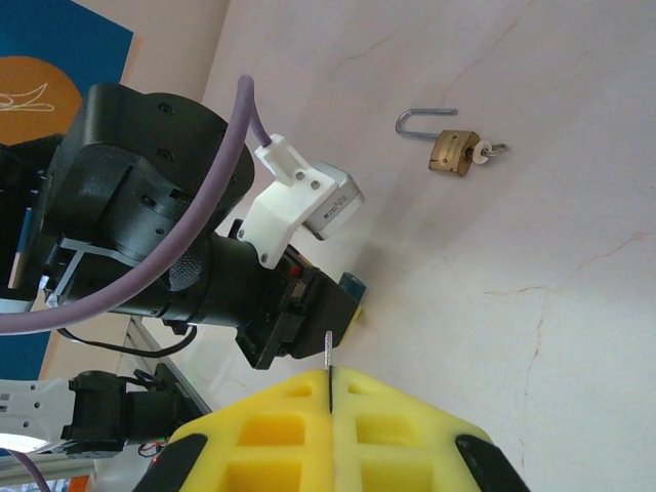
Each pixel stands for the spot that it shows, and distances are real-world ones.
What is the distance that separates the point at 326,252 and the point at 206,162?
0.214 m

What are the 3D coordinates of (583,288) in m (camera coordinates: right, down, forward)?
(0.133, 0.022, 0.205)

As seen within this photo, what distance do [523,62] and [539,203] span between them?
0.322 feet

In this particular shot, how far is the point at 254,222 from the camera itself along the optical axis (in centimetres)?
26.0

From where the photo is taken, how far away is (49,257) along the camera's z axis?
0.174m

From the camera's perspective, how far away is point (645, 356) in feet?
0.593

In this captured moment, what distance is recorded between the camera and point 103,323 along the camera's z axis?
0.748 m

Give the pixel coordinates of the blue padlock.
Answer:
(352, 284)

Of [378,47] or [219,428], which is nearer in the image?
[219,428]

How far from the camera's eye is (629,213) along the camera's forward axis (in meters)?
0.197

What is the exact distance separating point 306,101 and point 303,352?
29.6 centimetres

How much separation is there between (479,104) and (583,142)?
0.079 meters

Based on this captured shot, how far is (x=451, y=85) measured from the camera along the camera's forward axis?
299 millimetres

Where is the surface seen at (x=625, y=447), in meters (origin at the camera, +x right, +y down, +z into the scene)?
(0.135, 0.091, 0.180)

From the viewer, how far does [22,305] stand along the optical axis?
17.1 centimetres

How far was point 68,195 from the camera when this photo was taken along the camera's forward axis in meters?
0.152

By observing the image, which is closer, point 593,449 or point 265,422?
point 265,422

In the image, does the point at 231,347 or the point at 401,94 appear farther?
the point at 231,347

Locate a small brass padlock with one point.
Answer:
(454, 151)
